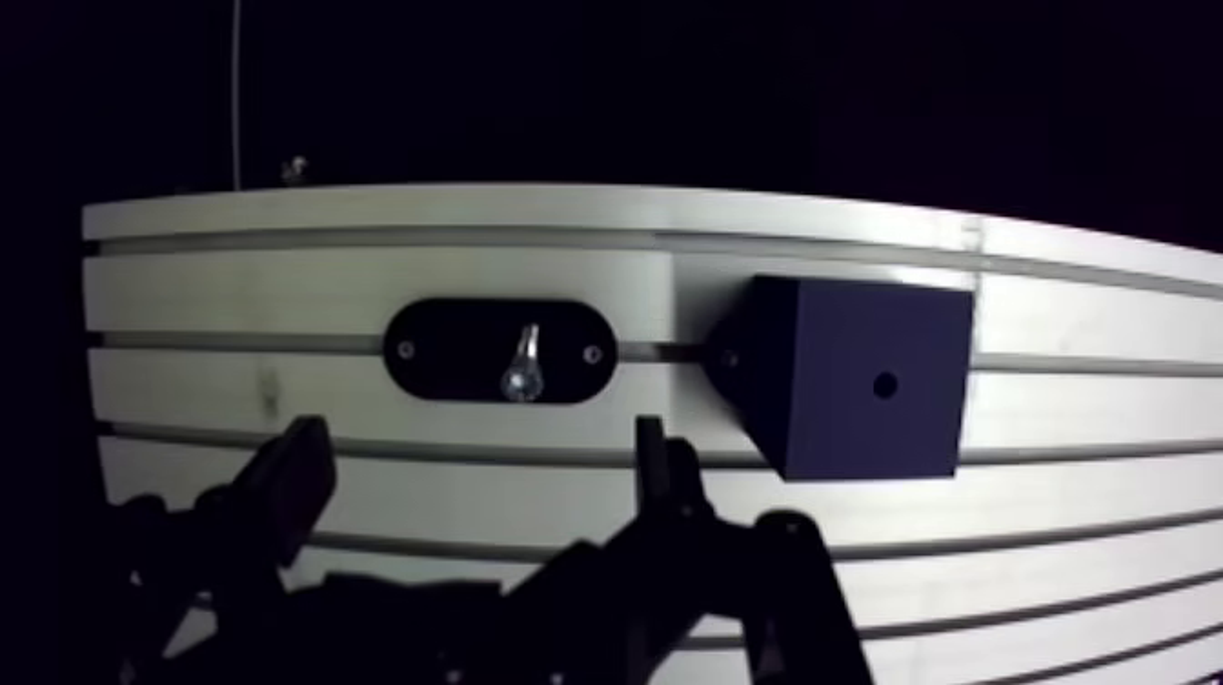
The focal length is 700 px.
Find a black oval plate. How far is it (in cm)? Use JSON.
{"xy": [452, 336], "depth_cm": 30.0}
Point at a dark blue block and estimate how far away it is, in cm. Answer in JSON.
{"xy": [834, 352], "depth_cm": 24.4}
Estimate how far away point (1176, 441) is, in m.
0.330
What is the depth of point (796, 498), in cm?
32.7
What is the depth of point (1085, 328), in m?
0.314
